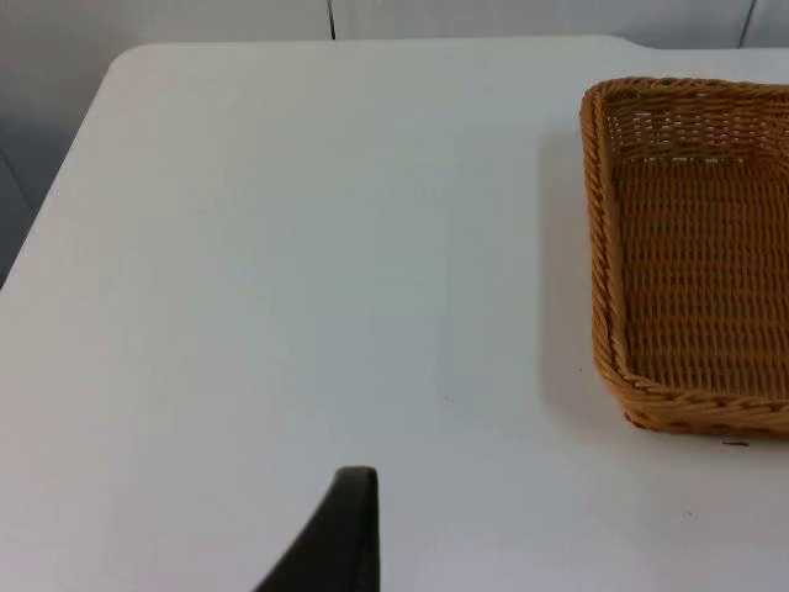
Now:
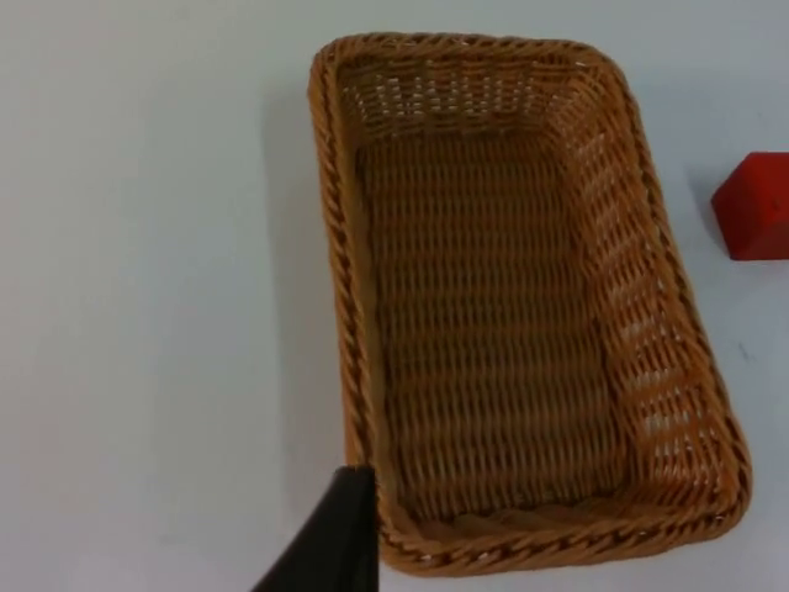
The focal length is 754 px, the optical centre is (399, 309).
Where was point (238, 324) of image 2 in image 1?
[512, 273]
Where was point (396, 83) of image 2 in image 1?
[649, 116]
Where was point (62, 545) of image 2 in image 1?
[379, 387]
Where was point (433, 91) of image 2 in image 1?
[679, 124]
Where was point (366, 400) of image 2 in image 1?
[612, 295]
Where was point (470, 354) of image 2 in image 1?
[701, 305]
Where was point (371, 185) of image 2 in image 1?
[623, 191]
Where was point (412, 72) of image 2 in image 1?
[662, 107]
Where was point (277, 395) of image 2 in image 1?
[538, 319]
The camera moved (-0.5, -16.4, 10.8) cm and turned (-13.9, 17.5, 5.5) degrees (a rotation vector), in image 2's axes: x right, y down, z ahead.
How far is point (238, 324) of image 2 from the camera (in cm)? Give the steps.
Match in image 1: (512, 273)
Lens distortion: small
Without the rotation = (512, 273) rotated by (13.9, -17.5, -5.5) degrees = (266, 82)
Disparity in y = 82 - 324 = -242 px
Pixels from centre = 82 - 309 = -227 px
Depth = (focal length * move down - pixels from centre * move ahead) / disparity = (754 * (-16.4) - (-227) * 10.8) / (-242) = (-12365.6 - (-2451.6)) / (-242) = -9914 / (-242) = 41.0 cm
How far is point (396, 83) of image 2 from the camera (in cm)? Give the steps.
Match in image 1: (649, 116)
Lens distortion: small
Without the rotation = (649, 116) rotated by (13.9, -17.5, -5.5) degrees = (392, -95)
Disparity in y = -95 - 83 = -178 px
Pixels from centre = -95 - 309 = -404 px
Depth = (focal length * move down - pixels from centre * move ahead) / disparity = (754 * (-16.4) - (-404) * 10.8) / (-178) = (-12365.6 - (-4363.2)) / (-178) = -8002.4 / (-178) = 45.0 cm
